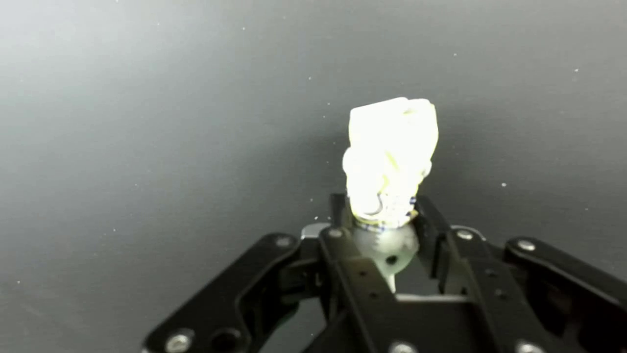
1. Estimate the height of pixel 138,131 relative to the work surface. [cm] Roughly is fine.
0
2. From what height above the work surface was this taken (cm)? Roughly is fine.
22
